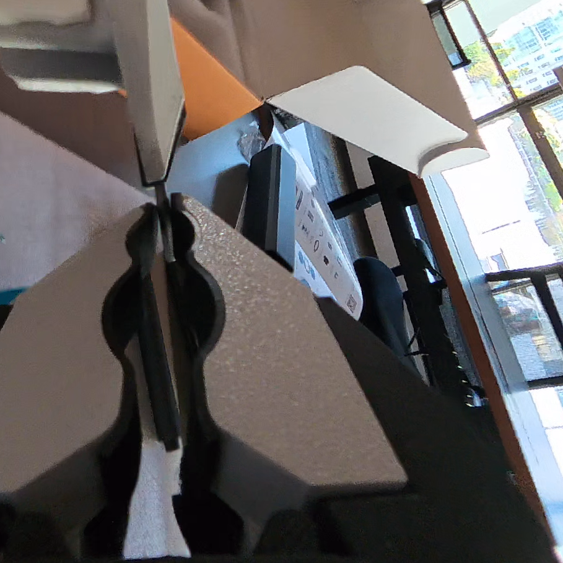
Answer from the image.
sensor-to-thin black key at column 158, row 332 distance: 0.327 m
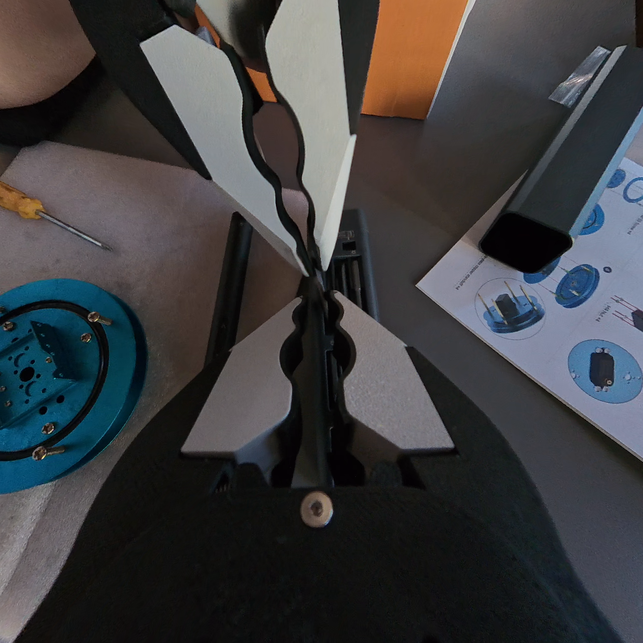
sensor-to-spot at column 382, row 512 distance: 0.050 m
